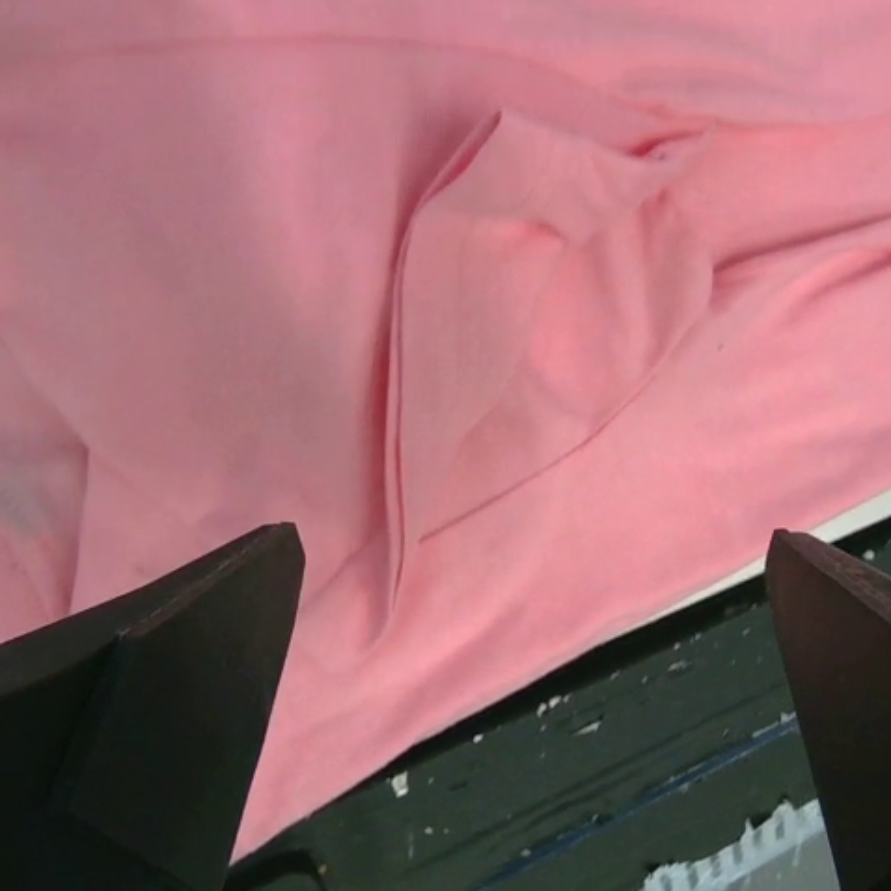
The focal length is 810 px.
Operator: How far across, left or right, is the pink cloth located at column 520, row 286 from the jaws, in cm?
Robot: 0.4 centimetres left
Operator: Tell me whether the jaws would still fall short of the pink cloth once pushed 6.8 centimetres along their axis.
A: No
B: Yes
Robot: B: Yes
